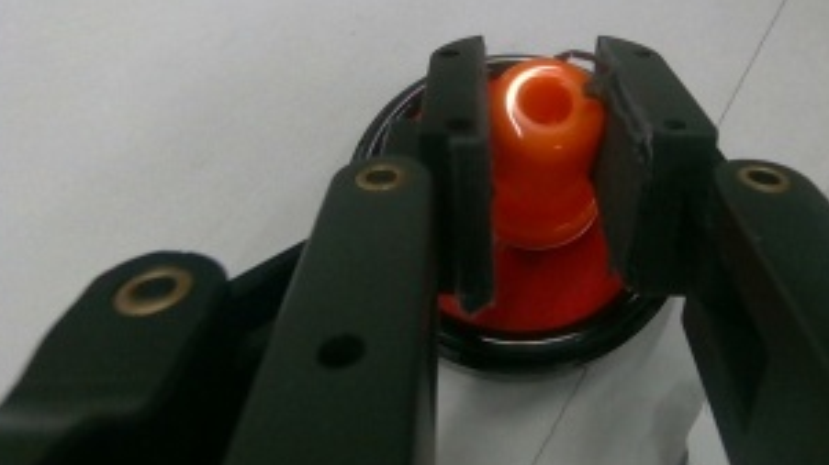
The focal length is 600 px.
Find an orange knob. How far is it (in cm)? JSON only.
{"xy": [543, 114], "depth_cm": 10.2}
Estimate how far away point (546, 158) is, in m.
0.097
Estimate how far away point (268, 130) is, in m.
0.139
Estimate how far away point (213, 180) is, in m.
0.132
